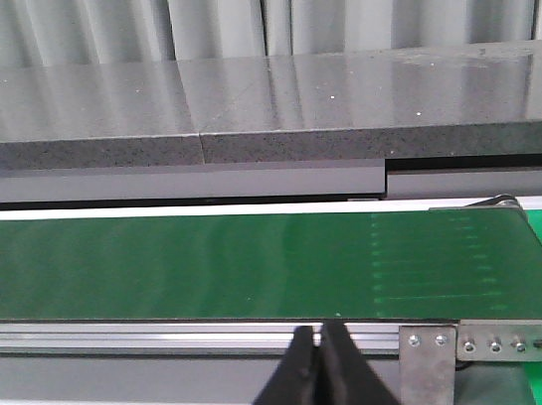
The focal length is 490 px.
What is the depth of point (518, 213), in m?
0.406
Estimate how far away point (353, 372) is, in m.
0.088
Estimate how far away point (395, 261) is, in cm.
35.4
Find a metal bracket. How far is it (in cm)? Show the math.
Location: (428, 346)
Endpoints: (400, 367), (454, 367)
Apparent size = 454 - 400 = 54 px
Real size ≈ 3.3 cm
Distance = focal length · real size / apparent size = 490 · 3.3 / 54 = 29.9 cm
